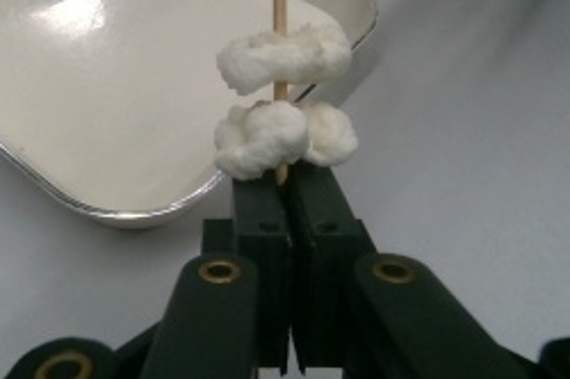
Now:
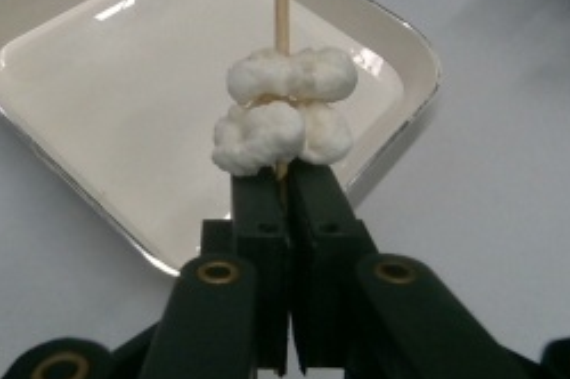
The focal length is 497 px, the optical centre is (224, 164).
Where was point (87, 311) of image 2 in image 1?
[9, 268]
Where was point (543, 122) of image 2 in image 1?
[489, 62]
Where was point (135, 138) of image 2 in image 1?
[64, 97]
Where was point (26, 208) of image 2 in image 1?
out of view
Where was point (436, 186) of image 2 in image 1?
[383, 125]
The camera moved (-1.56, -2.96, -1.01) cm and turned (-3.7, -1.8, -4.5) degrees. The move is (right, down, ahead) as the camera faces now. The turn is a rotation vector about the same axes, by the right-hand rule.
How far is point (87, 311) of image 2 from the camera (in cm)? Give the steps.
Same point in image 1: (9, 268)
Lens distortion: small
Corrected for the turn = (9, 268) rotated by (3.7, 1.8, 4.5) degrees = (23, 218)
Disparity in y = 218 - 311 = -93 px
Pixels from centre = 218 - 164 = 54 px
Depth = (focal length * move down - pixels from centre * move ahead) / disparity = (497 * (-2.96) - 54 * (-1.01)) / (-93) = (-1471.12 - (-54.54)) / (-93) = -1416.58 / (-93) = 15.2 cm
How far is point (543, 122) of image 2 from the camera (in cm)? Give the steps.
Same point in image 1: (489, 62)
Lens distortion: small
Corrected for the turn = (489, 62) rotated by (3.7, 1.8, 4.5) degrees = (522, 49)
Disparity in y = 49 - 122 = -73 px
Pixels from centre = 49 - 164 = -115 px
Depth = (focal length * move down - pixels from centre * move ahead) / disparity = (497 * (-2.96) - (-115) * (-1.01)) / (-73) = (-1471.12 - 116.15) / (-73) = -1587.27 / (-73) = 21.7 cm
